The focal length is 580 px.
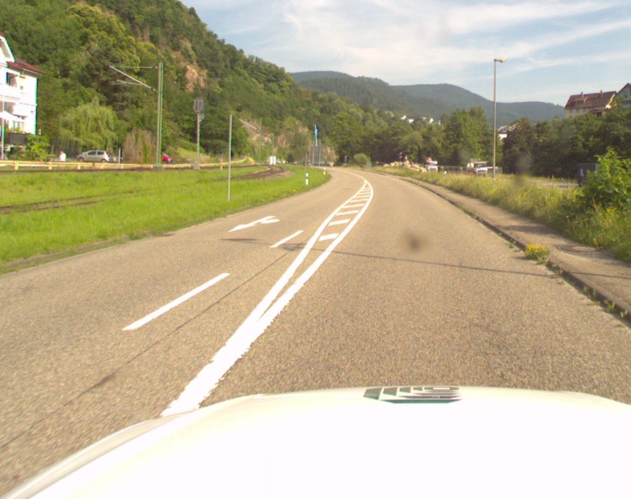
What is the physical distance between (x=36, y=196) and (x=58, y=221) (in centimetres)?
985

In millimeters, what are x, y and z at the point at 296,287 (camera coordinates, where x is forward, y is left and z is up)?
(7840, 185, -464)

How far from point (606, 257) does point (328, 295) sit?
15.9 ft

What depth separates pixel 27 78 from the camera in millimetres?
57088

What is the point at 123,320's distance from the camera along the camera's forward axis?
21.5ft

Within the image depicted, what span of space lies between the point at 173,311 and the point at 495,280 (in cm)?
410

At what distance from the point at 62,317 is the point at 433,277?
4466 millimetres

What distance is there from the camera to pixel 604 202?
11.6m

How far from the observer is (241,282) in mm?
8338

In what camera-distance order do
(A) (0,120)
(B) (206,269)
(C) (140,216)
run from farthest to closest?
(A) (0,120) → (C) (140,216) → (B) (206,269)

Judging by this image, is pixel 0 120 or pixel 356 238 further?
pixel 0 120

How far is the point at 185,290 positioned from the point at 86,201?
15529 millimetres

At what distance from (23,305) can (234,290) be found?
2389 mm

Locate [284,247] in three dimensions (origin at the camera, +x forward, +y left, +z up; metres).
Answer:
(11.72, 0.52, 0.09)

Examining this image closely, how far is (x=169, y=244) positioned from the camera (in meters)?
13.0

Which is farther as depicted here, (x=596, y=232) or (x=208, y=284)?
(x=596, y=232)

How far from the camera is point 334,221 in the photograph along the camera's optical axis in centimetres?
1720

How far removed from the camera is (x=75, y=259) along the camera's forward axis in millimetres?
11260

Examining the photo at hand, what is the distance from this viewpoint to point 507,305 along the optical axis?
6.35 m

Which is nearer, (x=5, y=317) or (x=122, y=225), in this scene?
(x=5, y=317)

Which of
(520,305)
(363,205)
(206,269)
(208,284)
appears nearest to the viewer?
(520,305)

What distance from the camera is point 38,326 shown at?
255 inches

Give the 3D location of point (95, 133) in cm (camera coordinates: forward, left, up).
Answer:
(8360, 2918, 1602)
